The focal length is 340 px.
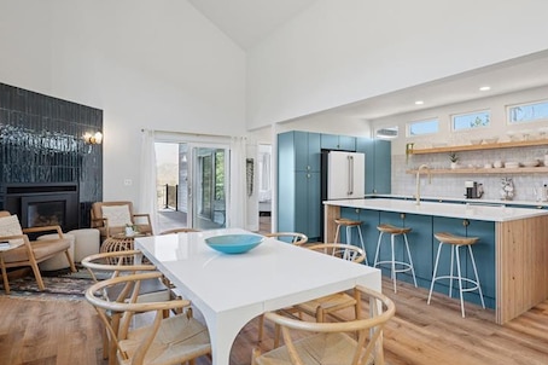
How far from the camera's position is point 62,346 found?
262 centimetres

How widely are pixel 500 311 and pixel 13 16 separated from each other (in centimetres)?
661

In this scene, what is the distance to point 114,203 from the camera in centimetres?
581

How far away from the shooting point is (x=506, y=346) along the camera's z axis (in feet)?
7.47

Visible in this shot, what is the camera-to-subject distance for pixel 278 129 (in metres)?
6.33

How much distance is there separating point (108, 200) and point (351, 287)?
17.7 feet

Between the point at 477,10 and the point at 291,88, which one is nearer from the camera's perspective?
the point at 477,10

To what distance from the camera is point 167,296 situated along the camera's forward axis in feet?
8.37

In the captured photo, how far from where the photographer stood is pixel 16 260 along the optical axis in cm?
397

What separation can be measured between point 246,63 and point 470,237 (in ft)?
18.7

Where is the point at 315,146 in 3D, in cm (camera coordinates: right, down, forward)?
(79, -66, 615)

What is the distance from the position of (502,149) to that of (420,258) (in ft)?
9.58

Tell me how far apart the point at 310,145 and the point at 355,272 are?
4591 mm

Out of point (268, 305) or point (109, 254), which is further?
point (109, 254)

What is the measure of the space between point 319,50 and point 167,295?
4.03 metres

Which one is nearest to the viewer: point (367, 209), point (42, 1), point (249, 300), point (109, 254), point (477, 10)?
point (249, 300)

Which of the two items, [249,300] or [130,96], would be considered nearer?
[249,300]

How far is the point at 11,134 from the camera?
15.0ft

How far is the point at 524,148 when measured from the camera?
190 inches

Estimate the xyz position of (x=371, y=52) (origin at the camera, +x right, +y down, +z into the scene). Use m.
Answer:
(1.23, -1.62, 4.09)

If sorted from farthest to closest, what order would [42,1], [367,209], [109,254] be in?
[42,1]
[367,209]
[109,254]

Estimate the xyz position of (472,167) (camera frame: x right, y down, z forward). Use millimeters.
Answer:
(3350, -256, 5395)

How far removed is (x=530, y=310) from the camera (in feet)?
9.36
